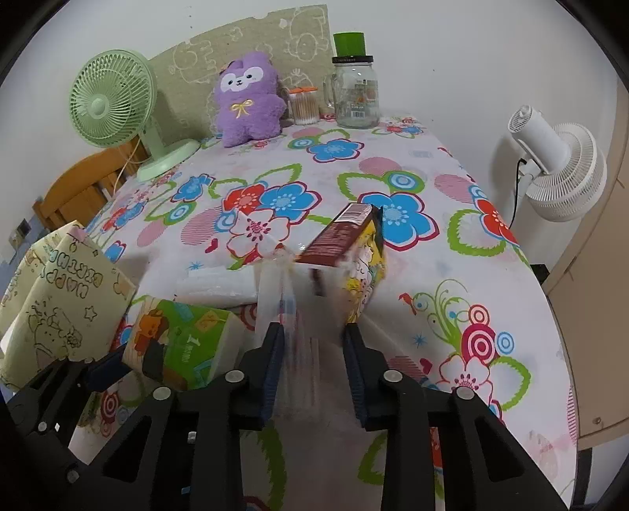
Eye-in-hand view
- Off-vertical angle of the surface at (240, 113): 27°
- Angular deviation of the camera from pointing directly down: 44°
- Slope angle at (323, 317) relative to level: 73°
